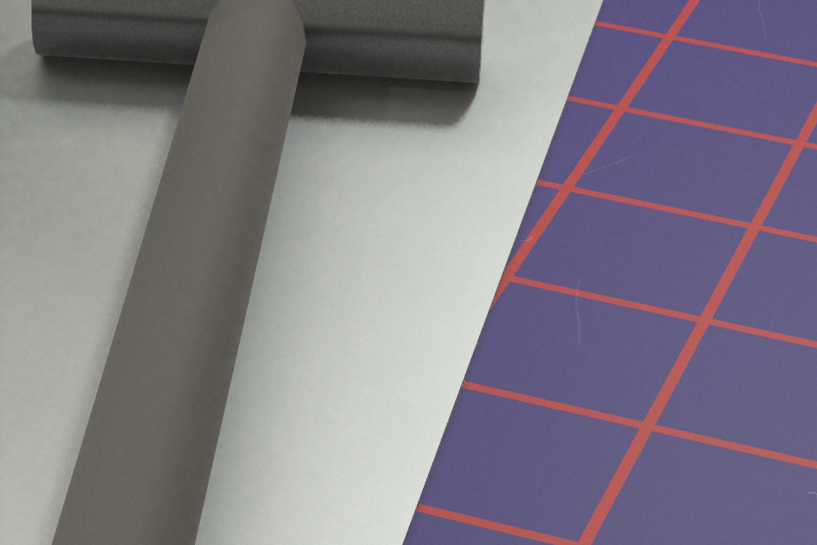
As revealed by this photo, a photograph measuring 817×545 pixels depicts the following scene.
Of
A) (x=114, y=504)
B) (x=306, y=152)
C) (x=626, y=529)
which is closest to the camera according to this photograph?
(x=114, y=504)

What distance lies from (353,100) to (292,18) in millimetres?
26

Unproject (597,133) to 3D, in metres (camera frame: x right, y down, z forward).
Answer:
(0.046, -0.034, 0.670)

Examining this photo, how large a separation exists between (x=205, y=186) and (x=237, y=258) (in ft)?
0.078

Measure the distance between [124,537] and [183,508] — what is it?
0.020 m

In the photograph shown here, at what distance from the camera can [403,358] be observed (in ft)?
1.889

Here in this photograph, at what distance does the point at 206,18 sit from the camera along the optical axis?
2.213 feet

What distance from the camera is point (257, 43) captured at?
0.646 m

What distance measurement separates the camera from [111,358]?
0.533 m

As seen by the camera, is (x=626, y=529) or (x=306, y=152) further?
(x=306, y=152)

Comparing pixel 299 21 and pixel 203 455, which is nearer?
pixel 203 455

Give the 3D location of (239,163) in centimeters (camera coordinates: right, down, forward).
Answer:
(-3.6, -2.3, 59.7)

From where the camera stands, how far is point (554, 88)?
688mm

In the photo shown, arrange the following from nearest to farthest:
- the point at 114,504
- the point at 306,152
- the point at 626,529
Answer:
the point at 114,504 → the point at 626,529 → the point at 306,152

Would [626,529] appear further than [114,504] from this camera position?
Yes

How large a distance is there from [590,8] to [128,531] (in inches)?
11.59

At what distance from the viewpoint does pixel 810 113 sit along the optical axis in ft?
2.245

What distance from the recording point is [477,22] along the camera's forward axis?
2.205 feet

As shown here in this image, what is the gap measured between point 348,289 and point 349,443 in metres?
0.060

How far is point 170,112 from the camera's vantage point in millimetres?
669

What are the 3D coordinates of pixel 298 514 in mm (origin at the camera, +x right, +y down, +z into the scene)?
(-21, 46, 526)

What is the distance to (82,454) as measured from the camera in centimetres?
50.5

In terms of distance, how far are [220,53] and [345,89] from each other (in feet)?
0.165
